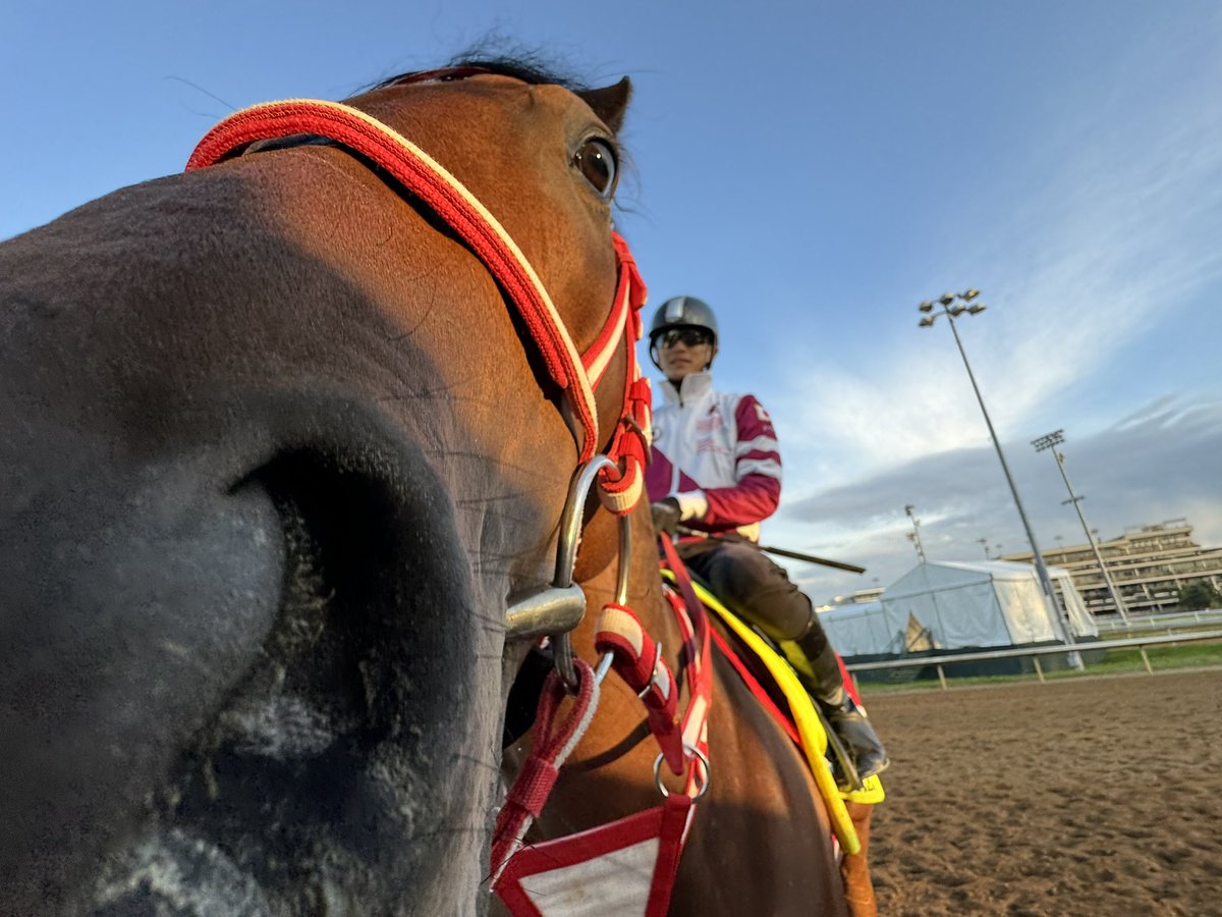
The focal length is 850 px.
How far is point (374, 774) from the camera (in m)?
0.648
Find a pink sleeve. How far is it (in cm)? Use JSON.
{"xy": [747, 472], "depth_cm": 206.3}
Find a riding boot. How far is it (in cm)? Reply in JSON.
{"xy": [841, 704], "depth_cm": 205.6}
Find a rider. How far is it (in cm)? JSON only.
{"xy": [733, 505], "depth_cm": 197.7}
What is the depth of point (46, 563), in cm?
58.9
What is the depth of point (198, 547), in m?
0.615
